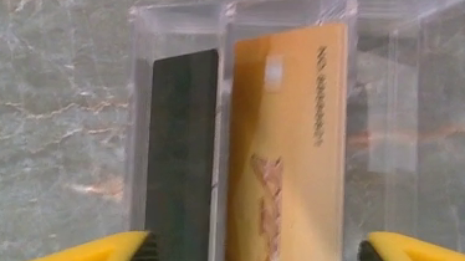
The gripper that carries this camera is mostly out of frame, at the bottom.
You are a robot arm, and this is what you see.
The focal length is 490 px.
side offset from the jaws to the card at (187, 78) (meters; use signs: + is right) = -0.022
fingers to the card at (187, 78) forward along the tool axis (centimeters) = 6.8
